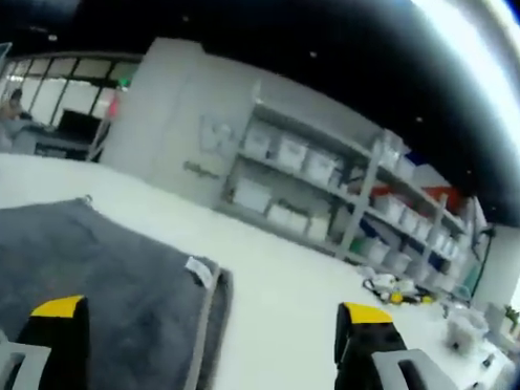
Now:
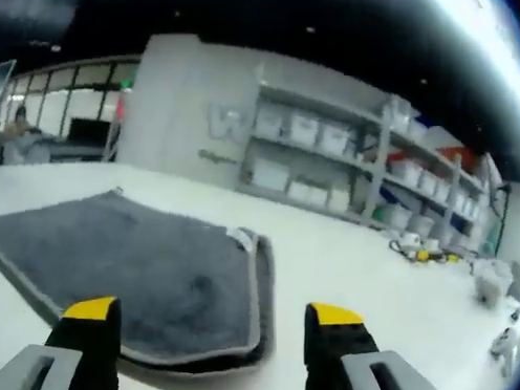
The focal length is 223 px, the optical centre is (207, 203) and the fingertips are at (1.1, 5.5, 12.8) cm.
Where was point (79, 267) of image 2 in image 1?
[29, 281]
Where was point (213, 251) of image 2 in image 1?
[167, 282]
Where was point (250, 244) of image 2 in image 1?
[209, 279]
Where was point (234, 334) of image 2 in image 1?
[168, 385]
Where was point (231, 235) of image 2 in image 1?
[190, 268]
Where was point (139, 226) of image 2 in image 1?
[99, 244]
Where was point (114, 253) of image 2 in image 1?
[68, 270]
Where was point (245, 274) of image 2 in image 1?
[197, 314]
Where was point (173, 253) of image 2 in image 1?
[126, 278]
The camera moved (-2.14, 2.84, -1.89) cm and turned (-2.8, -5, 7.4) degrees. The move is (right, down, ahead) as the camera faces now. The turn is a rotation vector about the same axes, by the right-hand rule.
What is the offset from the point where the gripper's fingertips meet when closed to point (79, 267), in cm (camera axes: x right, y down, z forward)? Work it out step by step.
Same point in image 1: (29, 281)
Lens distortion: too large to triangulate
Estimated depth: about 19.3 cm
Right of the camera: about -13.1 cm
Down from the camera: about 6.6 cm
From the fingertips = (right, down, depth) - fingertips = (-13.1, 6.6, 19.3) - (1.1, 5.5, 12.8) = (-14.2, 1.1, 6.5) cm
Between the fingers? no
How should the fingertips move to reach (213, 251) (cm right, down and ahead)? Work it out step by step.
Same point in image 1: (167, 282)
Lens distortion: too large to triangulate
Estimated depth: about 30.7 cm
Right of the camera = (x - centre x) * depth / focal length = (213 - 207) * 30.7 / 223 = 0.8 cm
Down from the camera = (y - centre y) * depth / focal length = (251 - 203) * 30.7 / 223 = 6.6 cm
From the fingertips = (right, down, depth) - fingertips = (0.8, 6.6, 30.7) - (1.1, 5.5, 12.8) = (-0.3, 1.1, 17.9) cm
Between the fingers? no
